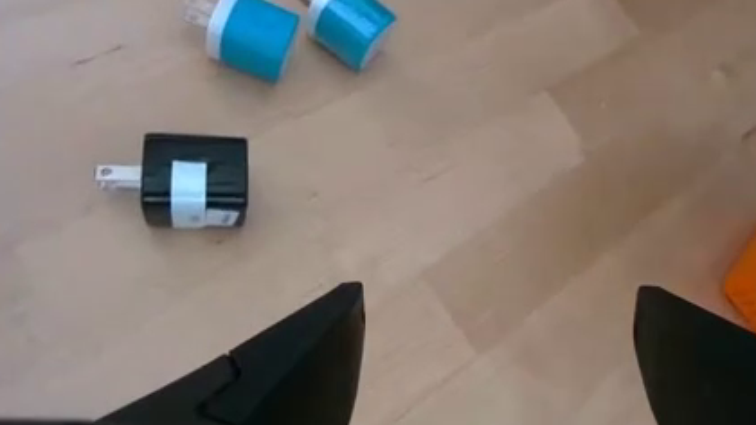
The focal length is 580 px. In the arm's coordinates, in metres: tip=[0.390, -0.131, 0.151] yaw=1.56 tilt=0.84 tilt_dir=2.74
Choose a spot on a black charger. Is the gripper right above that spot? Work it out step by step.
Black charger: pixel (191, 175)
Spot straight below the gripper: (320, 393)
Gap right in the picture ≈ -0.063 m
Gap up in the picture ≈ 0.074 m
Picture right, in the arm's axes = (cos(yaw), sin(yaw)) = (cos(1.56), sin(1.56)) = (0.011, 1.000)
Picture up, in the arm's axes = (-sin(yaw), cos(yaw)) = (-1.000, 0.011)
Move = gap right · picture right + gap up · picture up = -0.063 · (0.011, 1.000) + 0.074 · (-1.000, 0.011) = (-0.075, -0.062) m
Goal = tip + move = (0.390, -0.131) + (-0.075, -0.062) = (0.315, -0.193) m
Distance to move = √((-0.075)² + (-0.062)²) = 0.097 m
Lined up (within 0.02 m)? 0.097 ≥ 0.02, so no
